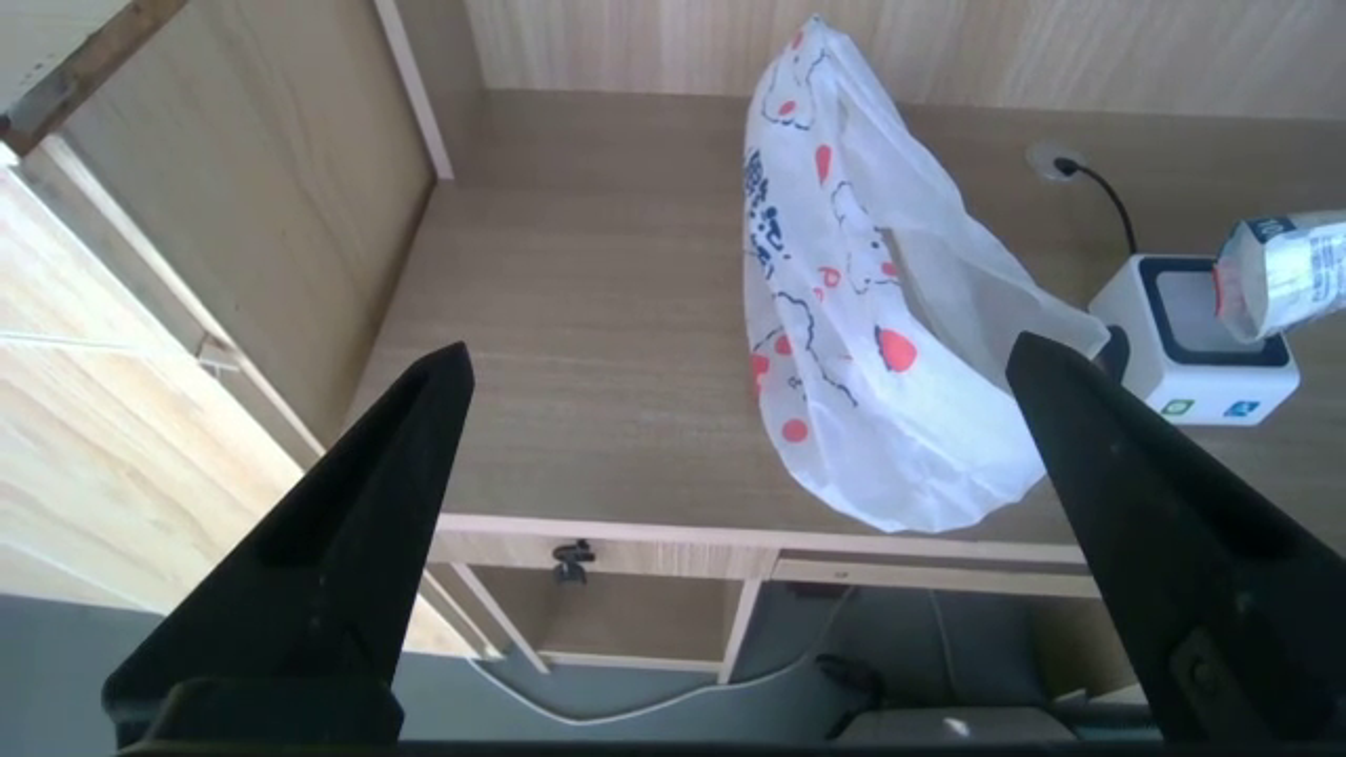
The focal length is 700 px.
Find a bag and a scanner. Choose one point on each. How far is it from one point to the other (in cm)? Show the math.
Bag: pixel (873, 337), depth ≈ 40.9 cm
Scanner: pixel (1199, 348), depth ≈ 47.3 cm
Gap in the image plane ≈ 24.3 cm
Depth gap = 47.3 − 40.9 = 6.4 cm
Straight-line distance = √(gap in the image plane² + depth gap²) = √(24.3² + 6.4²) = 25.1 cm
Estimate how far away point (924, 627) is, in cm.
110.6
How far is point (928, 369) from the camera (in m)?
0.391
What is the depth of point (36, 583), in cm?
107.8
